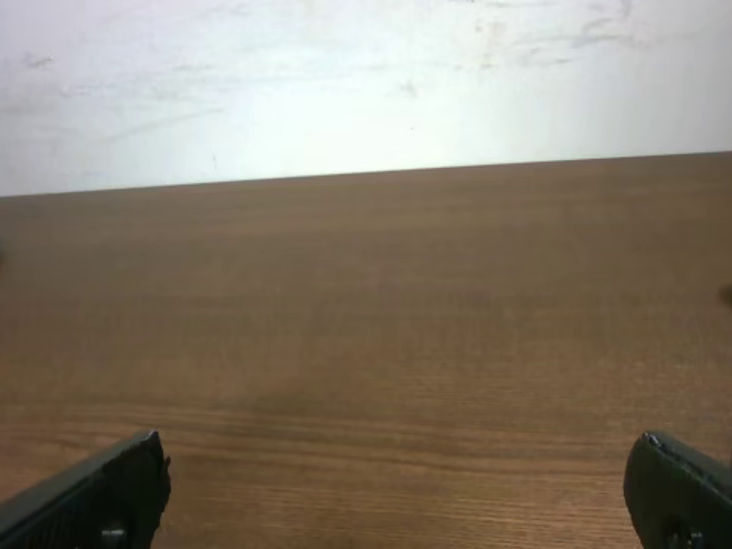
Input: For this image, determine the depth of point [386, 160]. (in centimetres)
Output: ~64.2 cm
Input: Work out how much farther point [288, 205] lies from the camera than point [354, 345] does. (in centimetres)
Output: ~23.0 cm
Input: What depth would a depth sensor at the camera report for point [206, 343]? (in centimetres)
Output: ~40.3 cm
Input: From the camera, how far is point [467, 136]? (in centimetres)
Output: ~60.8 cm
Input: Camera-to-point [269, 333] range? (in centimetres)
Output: ~40.1 cm
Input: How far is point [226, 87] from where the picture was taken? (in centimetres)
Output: ~62.4 cm
